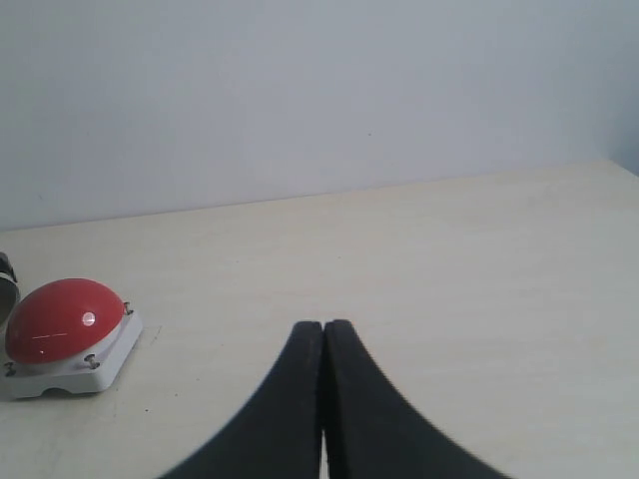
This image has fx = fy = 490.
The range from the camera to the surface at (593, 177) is 0.68m.
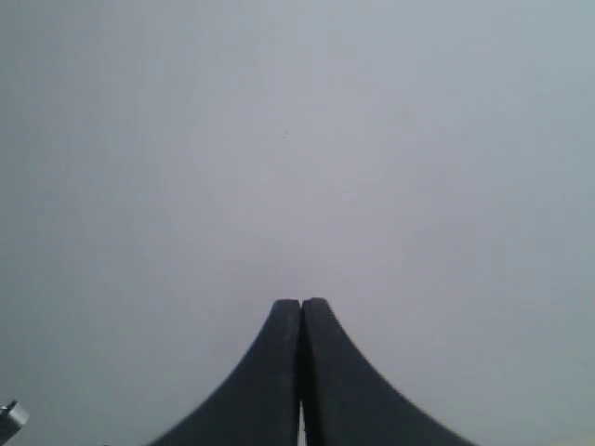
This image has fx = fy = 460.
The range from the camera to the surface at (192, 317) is 0.51m.
